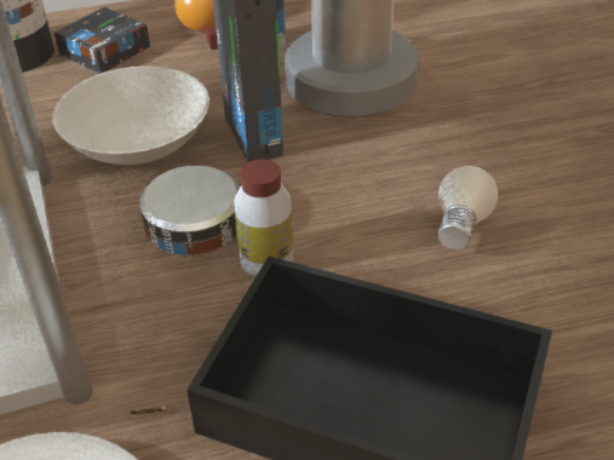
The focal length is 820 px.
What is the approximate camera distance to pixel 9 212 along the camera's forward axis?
1.464 feet

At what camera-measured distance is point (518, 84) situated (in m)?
0.86

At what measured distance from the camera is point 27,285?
48.6 cm

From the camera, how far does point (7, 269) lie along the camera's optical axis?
641 mm

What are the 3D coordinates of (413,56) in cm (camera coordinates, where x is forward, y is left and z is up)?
(83.6, -10.7, 17.5)

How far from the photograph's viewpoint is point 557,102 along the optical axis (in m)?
0.83

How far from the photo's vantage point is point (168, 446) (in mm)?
539

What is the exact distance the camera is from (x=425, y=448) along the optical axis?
1.748 feet

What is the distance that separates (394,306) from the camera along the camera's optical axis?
581mm

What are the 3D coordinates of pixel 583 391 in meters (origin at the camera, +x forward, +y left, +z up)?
(0.569, -0.188, -0.110)

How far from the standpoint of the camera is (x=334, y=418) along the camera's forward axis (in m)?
0.55

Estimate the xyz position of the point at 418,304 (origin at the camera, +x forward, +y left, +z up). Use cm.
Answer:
(57.0, -7.7, -5.1)
